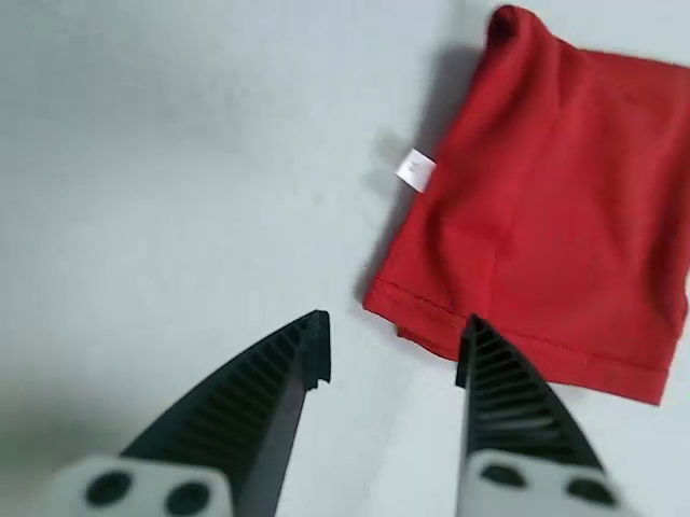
camera depth of the point at (583,97):
9 inches.
the point at (656,251) to the point at (524,200) straight line:
3 inches.
the point at (656,251) depth:
10 inches.
